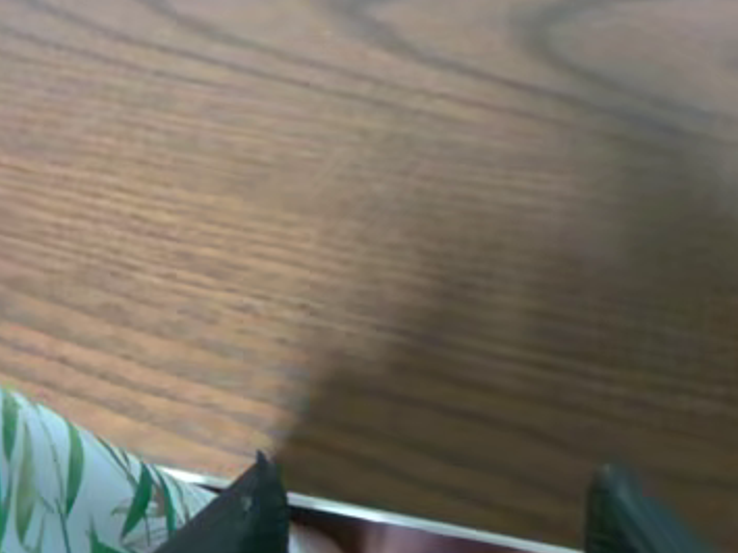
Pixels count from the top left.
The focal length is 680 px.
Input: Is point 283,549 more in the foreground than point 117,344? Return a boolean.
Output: true
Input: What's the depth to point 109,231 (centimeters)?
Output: 29.9 cm
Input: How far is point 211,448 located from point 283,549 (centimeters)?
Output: 17.3 cm
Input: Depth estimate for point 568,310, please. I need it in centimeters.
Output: 26.4 cm
